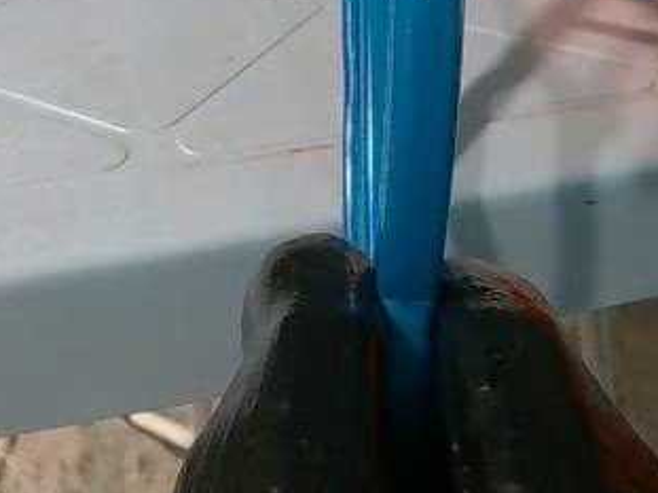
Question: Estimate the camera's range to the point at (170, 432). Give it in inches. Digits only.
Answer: 40.2

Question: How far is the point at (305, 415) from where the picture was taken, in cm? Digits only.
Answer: 6.3

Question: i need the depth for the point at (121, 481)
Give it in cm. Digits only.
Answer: 97.6

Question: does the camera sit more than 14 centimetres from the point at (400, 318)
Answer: No.

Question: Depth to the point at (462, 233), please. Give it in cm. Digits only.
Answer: 18.2

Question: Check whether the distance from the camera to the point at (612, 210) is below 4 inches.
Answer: No.

